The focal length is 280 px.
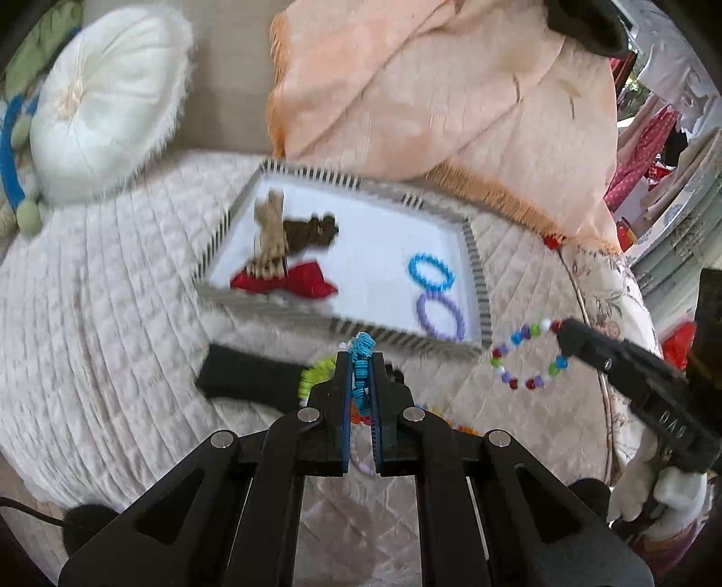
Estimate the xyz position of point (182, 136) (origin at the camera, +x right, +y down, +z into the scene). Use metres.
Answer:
(-0.346, -0.317, 0.405)

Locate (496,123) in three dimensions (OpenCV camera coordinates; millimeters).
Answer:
(234, -291, 360)

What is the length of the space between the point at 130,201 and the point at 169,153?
0.524 feet

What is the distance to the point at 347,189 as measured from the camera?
15.49 inches

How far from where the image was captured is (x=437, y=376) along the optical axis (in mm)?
288

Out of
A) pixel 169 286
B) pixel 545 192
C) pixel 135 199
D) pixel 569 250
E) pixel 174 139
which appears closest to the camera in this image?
pixel 169 286

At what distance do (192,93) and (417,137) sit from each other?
0.42 meters

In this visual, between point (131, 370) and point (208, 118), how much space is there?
0.45 metres

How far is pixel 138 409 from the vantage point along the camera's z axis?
0.600 ft

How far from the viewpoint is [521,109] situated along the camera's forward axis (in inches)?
13.46

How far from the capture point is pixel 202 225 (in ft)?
1.05

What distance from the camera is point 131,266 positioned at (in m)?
0.26

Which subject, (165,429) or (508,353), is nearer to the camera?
(165,429)

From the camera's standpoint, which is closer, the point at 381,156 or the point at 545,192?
the point at 381,156

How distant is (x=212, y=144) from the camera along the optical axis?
17.15 inches

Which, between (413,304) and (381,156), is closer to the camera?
(413,304)

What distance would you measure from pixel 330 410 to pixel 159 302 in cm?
26.7

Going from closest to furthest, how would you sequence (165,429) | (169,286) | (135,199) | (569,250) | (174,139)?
(165,429), (169,286), (135,199), (174,139), (569,250)

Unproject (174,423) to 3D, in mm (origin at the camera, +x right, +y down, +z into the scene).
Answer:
(-162, 113, 189)

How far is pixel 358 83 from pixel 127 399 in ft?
1.61

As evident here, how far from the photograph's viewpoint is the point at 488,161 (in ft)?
1.35

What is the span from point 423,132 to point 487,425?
1.396 feet

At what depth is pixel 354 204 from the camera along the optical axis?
40.0 cm
